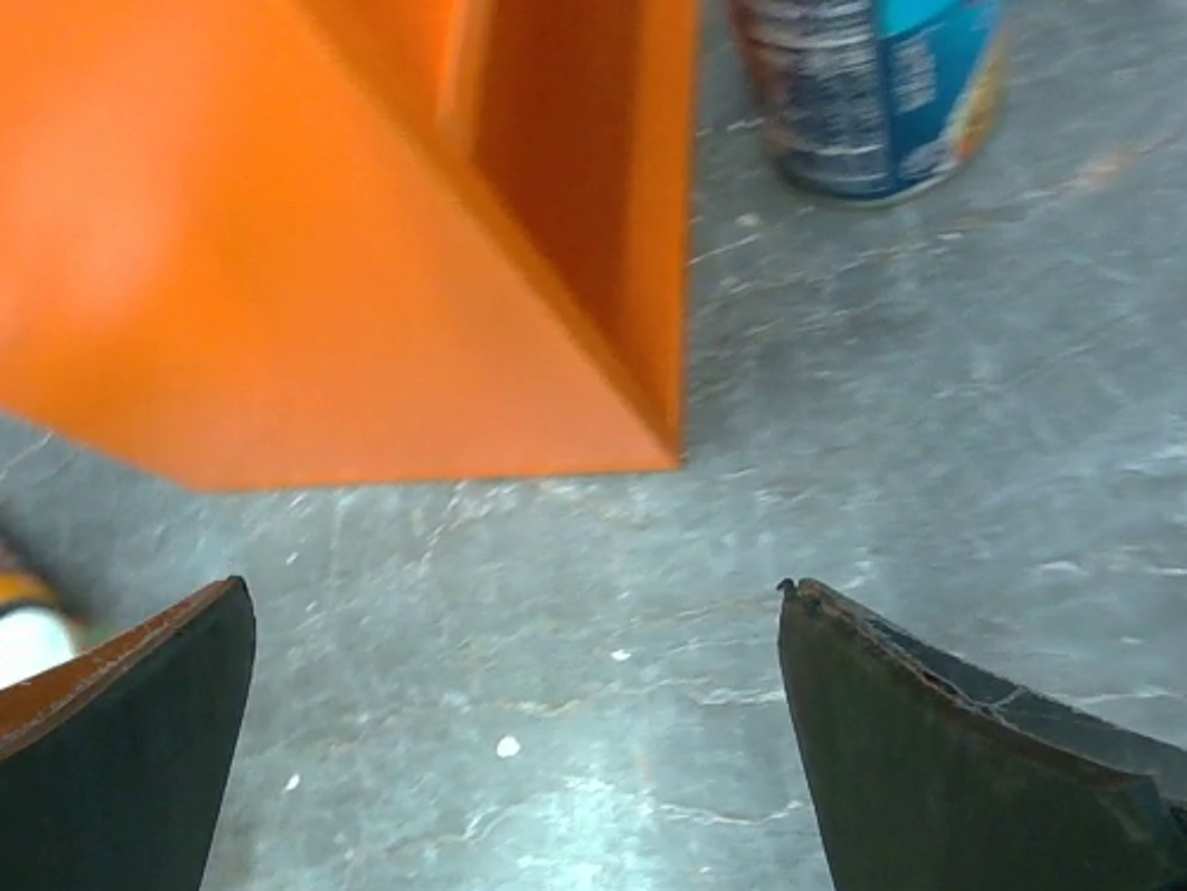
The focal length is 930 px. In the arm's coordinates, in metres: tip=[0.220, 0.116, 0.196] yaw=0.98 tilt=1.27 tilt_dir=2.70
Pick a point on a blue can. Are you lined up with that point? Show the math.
Blue can: pixel (873, 43)
Going straight down, the gripper lands at: (753, 729)
Gap right in the image ≈ 0.070 m
Gap up in the image ≈ 0.184 m
Image right, in the arm's axes = (cos(yaw), sin(yaw)) = (cos(0.98), sin(0.98)) = (0.557, 0.830)
Image up, in the arm's axes = (-sin(yaw), cos(yaw)) = (-0.830, 0.557)
Move = gap right × image right + gap up × image up = 0.070 × (0.557, 0.830) + 0.184 × (-0.830, 0.557) = (-0.114, 0.161) m
Goal = tip + move = (0.220, 0.116) + (-0.114, 0.161) = (0.106, 0.277) m
Distance to move = √((-0.114)² + 0.161²) = 0.197 m
Lined up (within 0.02 m)? 0.197 ≥ 0.02, so no
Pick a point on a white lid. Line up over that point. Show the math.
White lid: pixel (31, 640)
Going straight down, the gripper lands at: (753, 729)
Gap right in the image ≈ -0.266 m
Gap up in the image ≈ 0.039 m
Image right, in the arm's axes = (cos(yaw), sin(yaw)) = (cos(0.98), sin(0.98)) = (0.557, 0.830)
Image up, in the arm's axes = (-sin(yaw), cos(yaw)) = (-0.830, 0.557)
Move = gap right × image right + gap up × image up = -0.266 × (0.557, 0.830) + 0.039 × (-0.830, 0.557) = (-0.181, -0.199) m
Goal = tip + move = (0.220, 0.116) + (-0.181, -0.199) = (0.039, -0.083) m
Distance to move = √((-0.181)² + (-0.199)²) = 0.269 m
Lined up before the move (within 0.02 m)? 0.269 ≥ 0.02, so no
